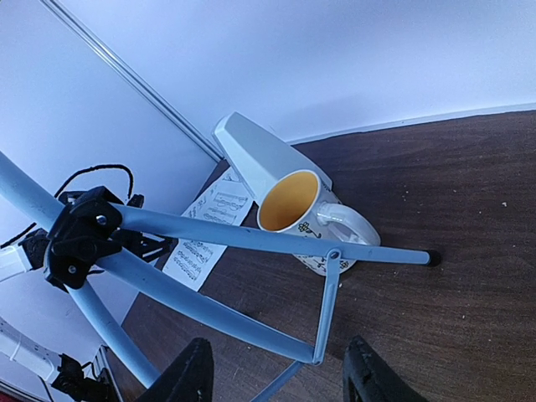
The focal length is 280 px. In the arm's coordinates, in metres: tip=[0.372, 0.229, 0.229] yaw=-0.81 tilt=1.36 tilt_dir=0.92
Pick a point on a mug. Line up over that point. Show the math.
Mug: at (289, 211)
Spot straight below the gripper: (416, 397)
Gap right in the picture ≈ -0.069 m
Gap up in the picture ≈ 0.234 m
Picture right, in the arm's axes = (cos(yaw), sin(yaw)) = (cos(-0.81), sin(-0.81)) = (0.689, -0.724)
Picture up, in the arm's axes = (-sin(yaw), cos(yaw)) = (0.724, 0.689)
Move = gap right · picture right + gap up · picture up = -0.069 · (0.689, -0.724) + 0.234 · (0.724, 0.689) = (0.122, 0.211) m
New position = tip + move = (0.372, 0.229) + (0.122, 0.211) = (0.494, 0.440) m
Length of the move = √(0.122² + 0.211²) = 0.244 m
Lined up before the move (within 0.02 m)? 0.244 ≥ 0.02, so no
